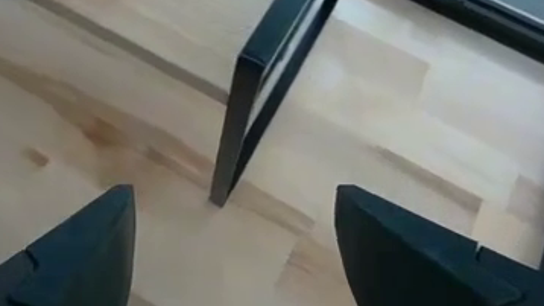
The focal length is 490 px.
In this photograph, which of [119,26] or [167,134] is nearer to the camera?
[119,26]

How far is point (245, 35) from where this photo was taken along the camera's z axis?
0.21 metres

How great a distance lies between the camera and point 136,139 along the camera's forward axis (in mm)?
341

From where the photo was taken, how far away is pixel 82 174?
324 millimetres

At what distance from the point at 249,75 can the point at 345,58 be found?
9.28 inches

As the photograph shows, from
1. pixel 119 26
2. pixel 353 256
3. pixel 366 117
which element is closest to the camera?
pixel 353 256

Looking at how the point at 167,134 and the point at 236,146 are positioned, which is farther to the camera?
the point at 167,134

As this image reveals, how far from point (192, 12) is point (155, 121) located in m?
0.15

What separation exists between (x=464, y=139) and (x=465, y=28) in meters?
0.11

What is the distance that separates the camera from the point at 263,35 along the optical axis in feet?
0.59

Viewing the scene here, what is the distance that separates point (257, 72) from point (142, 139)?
7.37 inches

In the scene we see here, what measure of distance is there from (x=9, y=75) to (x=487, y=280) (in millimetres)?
355

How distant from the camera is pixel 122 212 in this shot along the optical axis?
3.36 inches

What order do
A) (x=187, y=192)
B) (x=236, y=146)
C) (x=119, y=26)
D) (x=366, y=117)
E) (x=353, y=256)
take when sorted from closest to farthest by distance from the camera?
(x=353, y=256)
(x=119, y=26)
(x=236, y=146)
(x=187, y=192)
(x=366, y=117)

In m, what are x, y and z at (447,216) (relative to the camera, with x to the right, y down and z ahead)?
(0.121, 0.044, 0.368)

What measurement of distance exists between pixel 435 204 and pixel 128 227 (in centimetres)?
31.4

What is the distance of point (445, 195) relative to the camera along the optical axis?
374 millimetres

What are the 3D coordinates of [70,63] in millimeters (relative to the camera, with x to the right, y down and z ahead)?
(-152, -68, 352)

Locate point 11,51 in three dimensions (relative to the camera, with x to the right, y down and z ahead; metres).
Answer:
(-0.197, -0.077, 0.346)

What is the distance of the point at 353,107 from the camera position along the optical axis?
386mm

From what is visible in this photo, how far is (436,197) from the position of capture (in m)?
0.37

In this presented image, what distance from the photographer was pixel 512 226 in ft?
1.23

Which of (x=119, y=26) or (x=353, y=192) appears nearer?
(x=353, y=192)
